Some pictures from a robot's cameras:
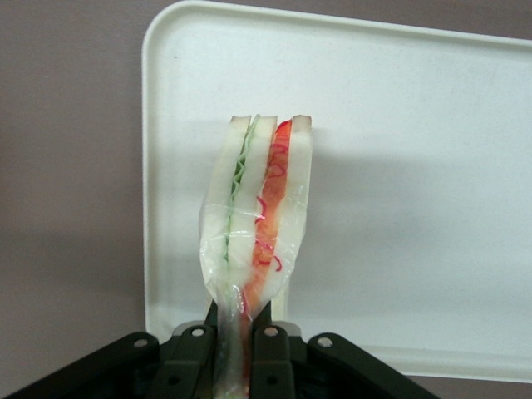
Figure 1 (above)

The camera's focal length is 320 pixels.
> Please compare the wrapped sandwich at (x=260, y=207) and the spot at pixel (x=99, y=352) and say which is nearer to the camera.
Pretty sure it's the spot at pixel (x=99, y=352).
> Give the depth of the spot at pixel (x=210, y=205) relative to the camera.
That's 15 centimetres.
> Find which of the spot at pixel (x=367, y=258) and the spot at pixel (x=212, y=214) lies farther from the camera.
The spot at pixel (x=367, y=258) is the more distant one.
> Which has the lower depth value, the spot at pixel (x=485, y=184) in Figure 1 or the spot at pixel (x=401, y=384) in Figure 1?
Going with the spot at pixel (x=401, y=384) in Figure 1.
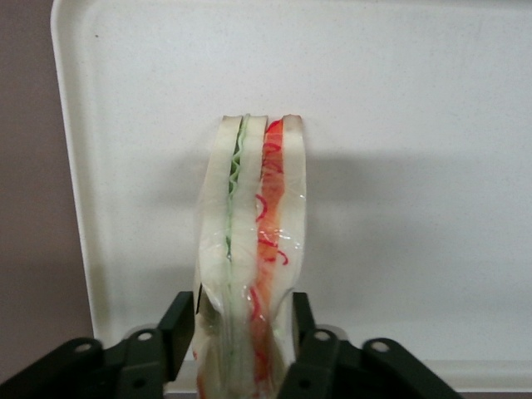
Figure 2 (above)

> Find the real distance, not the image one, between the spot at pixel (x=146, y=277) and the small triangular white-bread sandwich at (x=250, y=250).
My estimate is 11 centimetres.
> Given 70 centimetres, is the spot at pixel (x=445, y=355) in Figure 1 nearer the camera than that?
yes
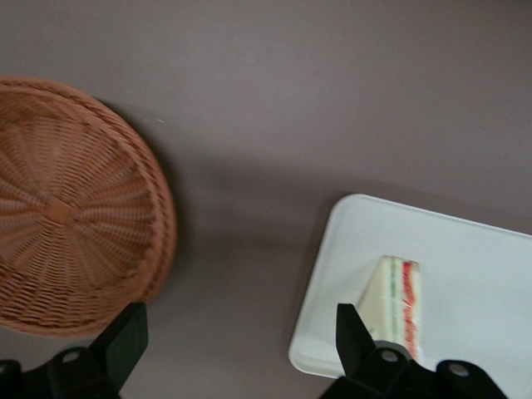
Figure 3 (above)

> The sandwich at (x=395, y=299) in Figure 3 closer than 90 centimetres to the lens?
yes
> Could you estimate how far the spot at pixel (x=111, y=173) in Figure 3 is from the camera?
The spot at pixel (x=111, y=173) in Figure 3 sits about 38 centimetres away.
